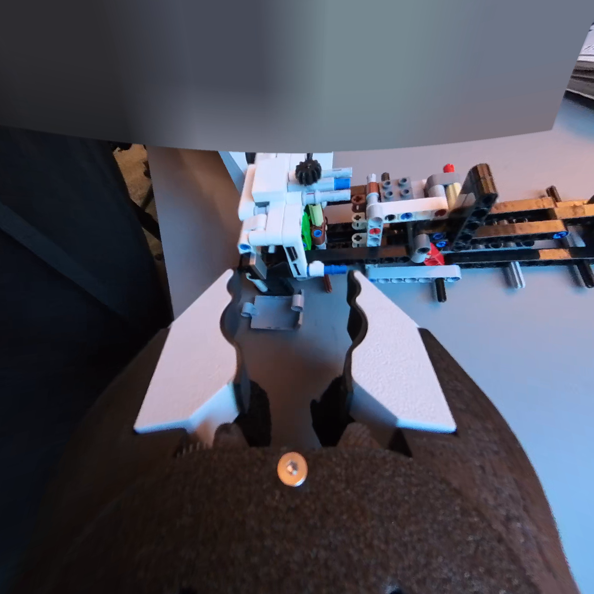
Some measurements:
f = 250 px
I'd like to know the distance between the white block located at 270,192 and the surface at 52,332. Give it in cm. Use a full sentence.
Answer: distance from the white block located at 270,192 to the surface at 52,332 is roughly 15.4 cm
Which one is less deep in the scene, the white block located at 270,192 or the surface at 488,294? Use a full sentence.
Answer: When the white block located at 270,192 and the surface at 488,294 are compared by distance to the camera, the closer is the white block located at 270,192.
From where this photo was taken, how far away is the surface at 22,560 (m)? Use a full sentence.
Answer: From the viewpoint of this photo, the surface at 22,560 is 0.122 m away.
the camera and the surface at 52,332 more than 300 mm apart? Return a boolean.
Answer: False
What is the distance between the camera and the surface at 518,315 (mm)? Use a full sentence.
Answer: Looking through the camera, the surface at 518,315 is about 140 mm away.
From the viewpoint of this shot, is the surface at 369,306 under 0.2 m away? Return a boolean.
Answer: True
